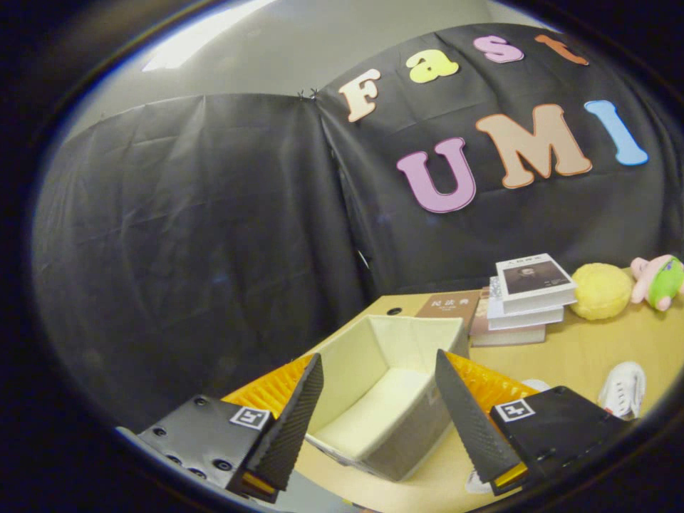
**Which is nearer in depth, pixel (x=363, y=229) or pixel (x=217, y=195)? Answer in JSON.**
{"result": "pixel (x=217, y=195)"}

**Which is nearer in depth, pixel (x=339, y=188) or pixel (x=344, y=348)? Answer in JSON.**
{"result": "pixel (x=344, y=348)"}

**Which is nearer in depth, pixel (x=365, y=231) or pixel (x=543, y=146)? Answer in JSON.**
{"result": "pixel (x=543, y=146)"}

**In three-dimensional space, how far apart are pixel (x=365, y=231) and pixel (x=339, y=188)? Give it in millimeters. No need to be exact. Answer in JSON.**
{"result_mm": 295}

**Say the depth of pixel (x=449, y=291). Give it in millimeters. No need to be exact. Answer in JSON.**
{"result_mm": 973}

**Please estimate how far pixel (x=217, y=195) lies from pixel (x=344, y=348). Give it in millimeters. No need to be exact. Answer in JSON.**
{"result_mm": 795}

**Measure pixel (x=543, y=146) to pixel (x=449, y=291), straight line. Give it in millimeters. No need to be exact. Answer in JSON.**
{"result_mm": 835}

